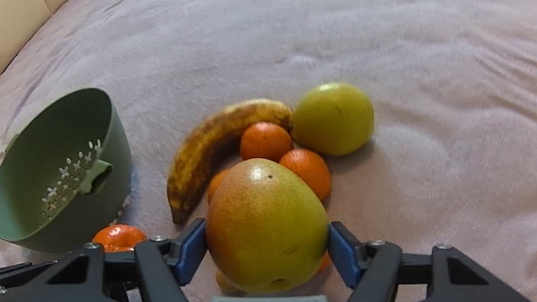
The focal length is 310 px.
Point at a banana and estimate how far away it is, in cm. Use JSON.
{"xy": [215, 138], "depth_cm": 26.8}
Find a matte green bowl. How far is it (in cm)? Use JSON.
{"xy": [62, 180], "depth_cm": 33.0}
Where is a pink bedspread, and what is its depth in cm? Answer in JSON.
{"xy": [472, 43], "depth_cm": 29.4}
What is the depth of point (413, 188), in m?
0.219
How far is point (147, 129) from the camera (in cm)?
34.5
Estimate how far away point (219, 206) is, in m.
0.120
